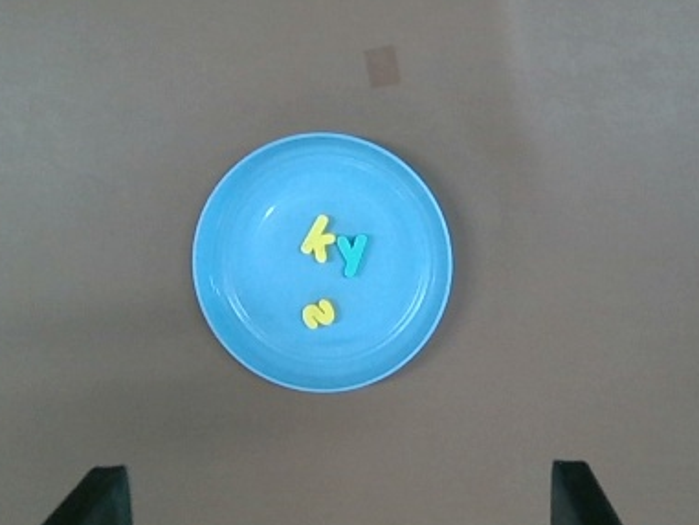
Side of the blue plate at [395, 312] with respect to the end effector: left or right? Right.
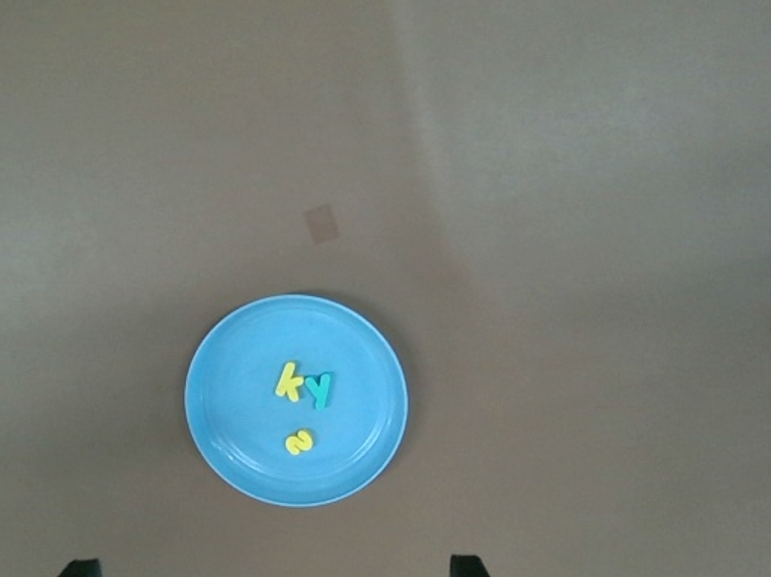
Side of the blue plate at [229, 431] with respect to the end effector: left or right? Left.
